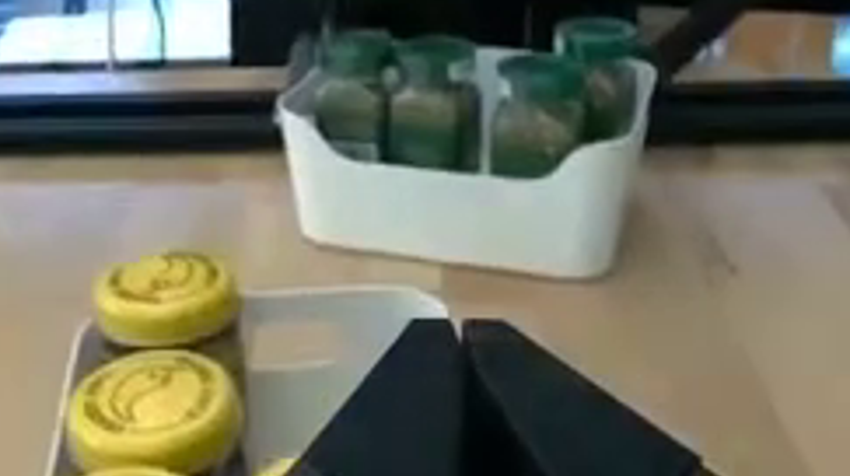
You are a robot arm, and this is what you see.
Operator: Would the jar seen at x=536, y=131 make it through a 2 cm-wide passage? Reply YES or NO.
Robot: NO
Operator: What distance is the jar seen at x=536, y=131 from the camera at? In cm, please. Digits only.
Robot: 58.4
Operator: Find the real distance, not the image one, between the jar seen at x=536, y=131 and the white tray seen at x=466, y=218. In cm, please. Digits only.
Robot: 6.0
